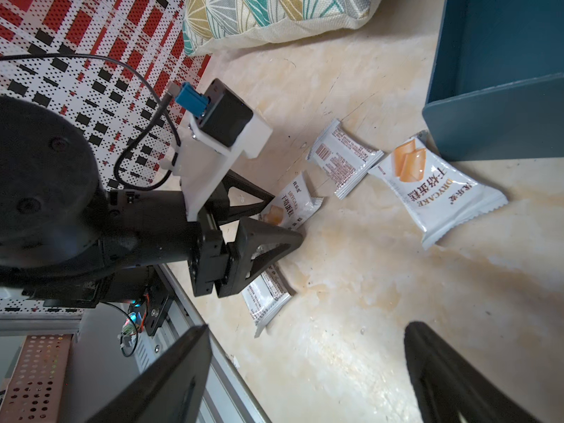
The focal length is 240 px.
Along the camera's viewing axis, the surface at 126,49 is 60.7 centimetres out.
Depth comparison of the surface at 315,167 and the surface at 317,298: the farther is the surface at 315,167.
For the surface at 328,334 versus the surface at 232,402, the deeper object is the surface at 232,402.
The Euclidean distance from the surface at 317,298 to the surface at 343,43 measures 29.1 centimetres.
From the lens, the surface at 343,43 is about 29.6 centimetres away.
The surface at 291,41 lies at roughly 38.5 centimetres from the camera.
